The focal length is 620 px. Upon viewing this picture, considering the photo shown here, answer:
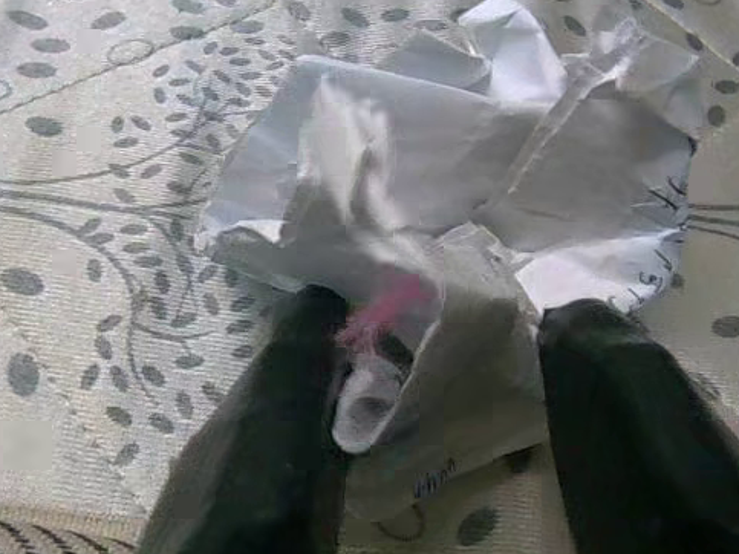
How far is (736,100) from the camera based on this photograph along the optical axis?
17.1 centimetres

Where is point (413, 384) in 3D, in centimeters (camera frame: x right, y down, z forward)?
(0.6, 1.5, 8.7)

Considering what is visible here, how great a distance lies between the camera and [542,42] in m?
0.12

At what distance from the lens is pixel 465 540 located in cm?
10.3

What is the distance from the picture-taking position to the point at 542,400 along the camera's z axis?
0.355 feet

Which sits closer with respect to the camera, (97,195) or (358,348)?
(358,348)

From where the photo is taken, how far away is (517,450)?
0.11 meters

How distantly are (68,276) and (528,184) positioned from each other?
88 millimetres

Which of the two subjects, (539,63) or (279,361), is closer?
(279,361)

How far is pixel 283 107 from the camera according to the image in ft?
0.39

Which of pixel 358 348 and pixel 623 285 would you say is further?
pixel 623 285

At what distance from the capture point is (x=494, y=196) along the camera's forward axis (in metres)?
0.11

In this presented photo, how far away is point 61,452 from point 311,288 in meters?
0.05

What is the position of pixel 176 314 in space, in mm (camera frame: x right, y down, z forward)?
(-36, 7, 119)

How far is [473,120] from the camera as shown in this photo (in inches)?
4.45

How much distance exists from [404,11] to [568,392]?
0.412 feet

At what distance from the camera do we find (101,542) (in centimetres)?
10.0

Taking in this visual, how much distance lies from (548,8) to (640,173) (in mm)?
87

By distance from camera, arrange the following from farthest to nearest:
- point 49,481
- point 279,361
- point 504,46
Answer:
point 504,46, point 49,481, point 279,361

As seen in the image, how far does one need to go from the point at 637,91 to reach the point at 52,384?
11.6 centimetres

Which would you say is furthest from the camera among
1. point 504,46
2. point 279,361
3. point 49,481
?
point 504,46

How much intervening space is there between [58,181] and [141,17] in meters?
0.05

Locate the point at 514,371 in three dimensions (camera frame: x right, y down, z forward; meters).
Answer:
(0.024, 0.015, 0.101)
